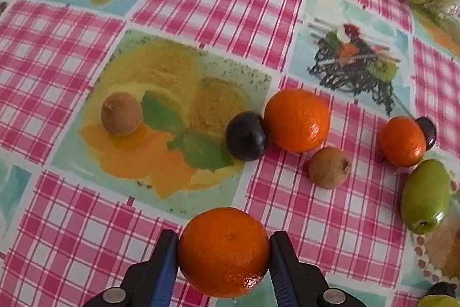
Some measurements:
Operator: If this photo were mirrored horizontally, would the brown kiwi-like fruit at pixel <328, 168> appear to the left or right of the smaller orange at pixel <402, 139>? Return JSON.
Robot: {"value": "right"}
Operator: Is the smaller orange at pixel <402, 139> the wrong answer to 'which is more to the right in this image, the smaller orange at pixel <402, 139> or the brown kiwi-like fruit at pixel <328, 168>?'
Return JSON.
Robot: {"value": "no"}
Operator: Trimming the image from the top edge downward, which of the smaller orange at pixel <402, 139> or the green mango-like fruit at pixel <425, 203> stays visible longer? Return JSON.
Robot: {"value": "the green mango-like fruit"}
